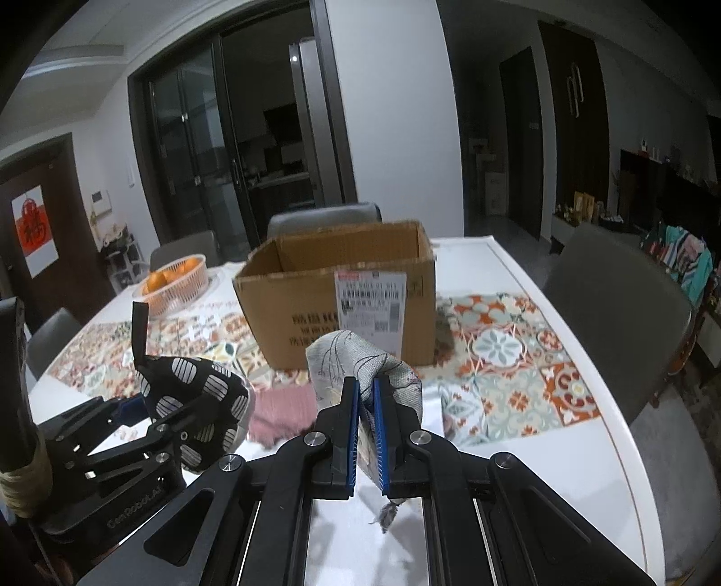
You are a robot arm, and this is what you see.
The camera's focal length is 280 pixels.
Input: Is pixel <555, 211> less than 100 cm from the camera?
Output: No
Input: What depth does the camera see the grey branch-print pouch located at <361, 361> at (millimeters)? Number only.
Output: 127
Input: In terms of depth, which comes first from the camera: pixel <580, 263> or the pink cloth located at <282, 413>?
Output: pink cloth located at <282, 413>
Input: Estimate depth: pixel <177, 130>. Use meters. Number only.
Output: 1.283
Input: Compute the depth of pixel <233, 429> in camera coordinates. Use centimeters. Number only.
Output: 15.1
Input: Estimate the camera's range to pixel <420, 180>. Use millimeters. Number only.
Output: 1343
